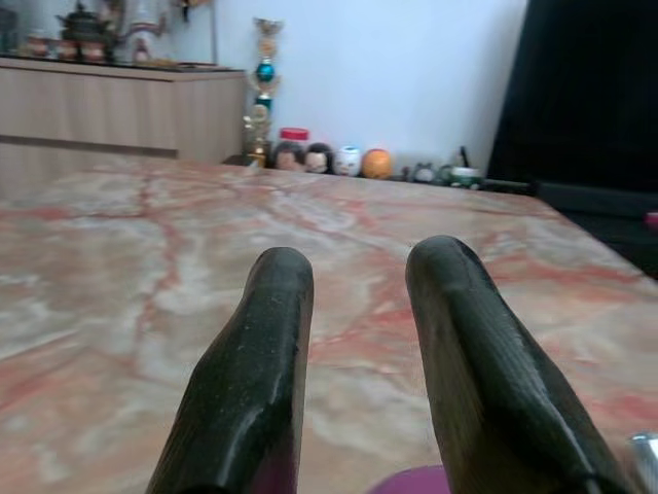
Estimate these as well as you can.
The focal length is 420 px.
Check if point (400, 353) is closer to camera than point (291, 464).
no
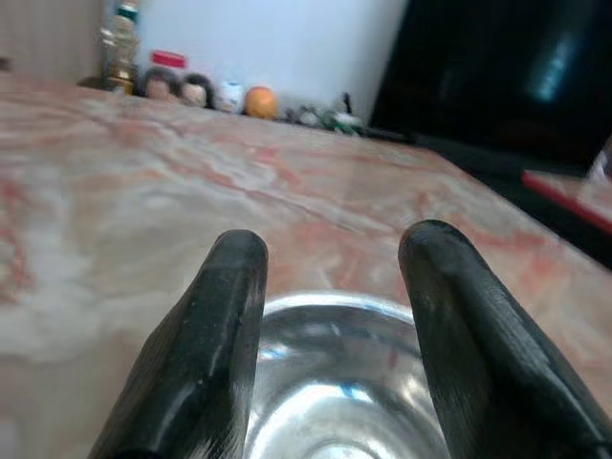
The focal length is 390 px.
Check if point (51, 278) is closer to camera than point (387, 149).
yes
